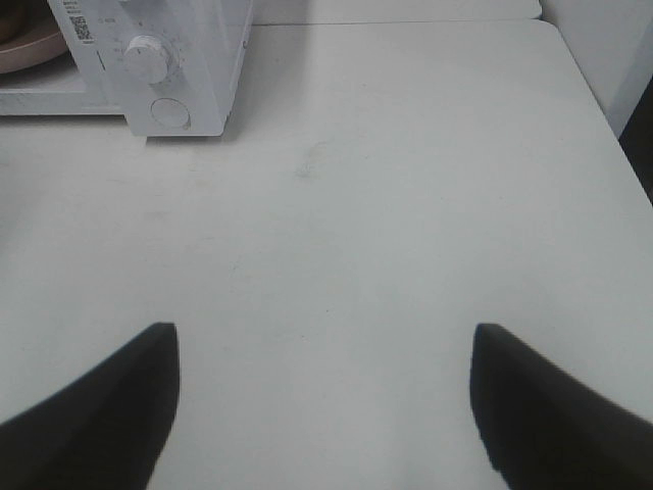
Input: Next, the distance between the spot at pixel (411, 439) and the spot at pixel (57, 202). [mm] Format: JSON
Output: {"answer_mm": 380}
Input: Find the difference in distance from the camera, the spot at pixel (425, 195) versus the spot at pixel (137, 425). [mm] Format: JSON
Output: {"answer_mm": 384}
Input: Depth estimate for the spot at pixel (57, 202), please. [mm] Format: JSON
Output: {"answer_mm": 486}
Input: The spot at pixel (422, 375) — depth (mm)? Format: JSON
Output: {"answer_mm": 363}
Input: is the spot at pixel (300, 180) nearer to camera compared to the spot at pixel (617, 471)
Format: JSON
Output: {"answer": false}
